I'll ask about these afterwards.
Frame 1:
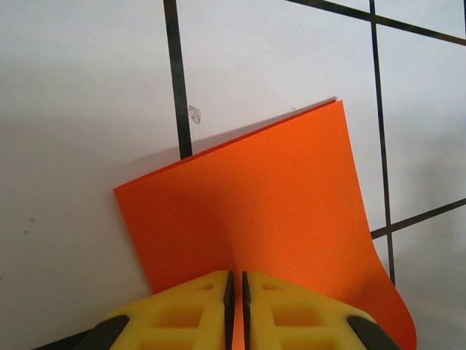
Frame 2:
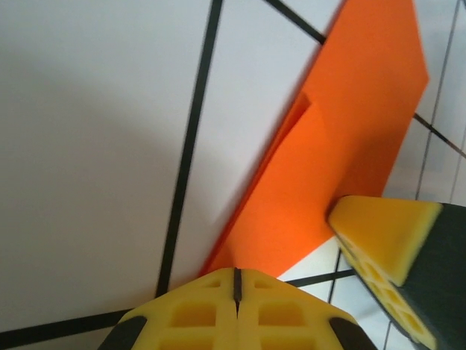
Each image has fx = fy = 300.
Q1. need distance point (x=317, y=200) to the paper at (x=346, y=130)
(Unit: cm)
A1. 3.6cm.

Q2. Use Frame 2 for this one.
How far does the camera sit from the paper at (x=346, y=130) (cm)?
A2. 13.4cm.

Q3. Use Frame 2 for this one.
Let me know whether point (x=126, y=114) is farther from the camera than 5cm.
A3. Yes.

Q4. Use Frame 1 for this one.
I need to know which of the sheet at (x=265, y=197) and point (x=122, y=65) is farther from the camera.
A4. The sheet at (x=265, y=197).

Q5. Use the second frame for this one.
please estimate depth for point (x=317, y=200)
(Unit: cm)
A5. 12.8cm.

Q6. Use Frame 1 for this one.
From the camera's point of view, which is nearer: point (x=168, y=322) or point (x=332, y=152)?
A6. Point (x=168, y=322).

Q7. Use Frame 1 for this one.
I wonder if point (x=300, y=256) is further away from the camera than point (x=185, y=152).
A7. Yes.

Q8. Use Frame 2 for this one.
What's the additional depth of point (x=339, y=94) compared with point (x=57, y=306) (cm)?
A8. 6.0cm.

